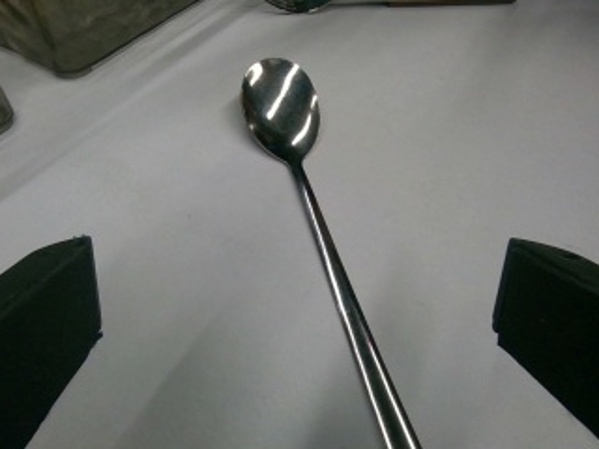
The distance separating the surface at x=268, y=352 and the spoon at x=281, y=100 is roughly 10.9 centimetres.
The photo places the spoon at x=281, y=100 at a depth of 18.1 centimetres.
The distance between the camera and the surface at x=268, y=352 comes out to 12.8 centimetres.
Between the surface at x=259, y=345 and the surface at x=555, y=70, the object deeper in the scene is the surface at x=555, y=70.
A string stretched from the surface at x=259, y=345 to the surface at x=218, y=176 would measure 7.3 centimetres.
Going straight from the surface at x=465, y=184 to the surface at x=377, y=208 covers 4.5 centimetres.
